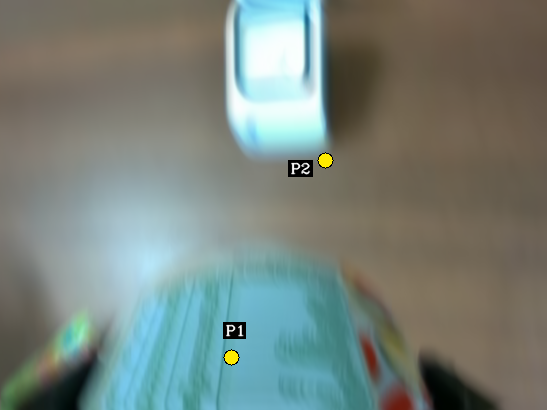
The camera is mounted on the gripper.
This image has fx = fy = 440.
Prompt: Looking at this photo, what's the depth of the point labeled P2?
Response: 0.442 m.

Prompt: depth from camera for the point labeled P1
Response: 0.064 m.

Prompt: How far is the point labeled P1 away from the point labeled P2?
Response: 0.388 m.

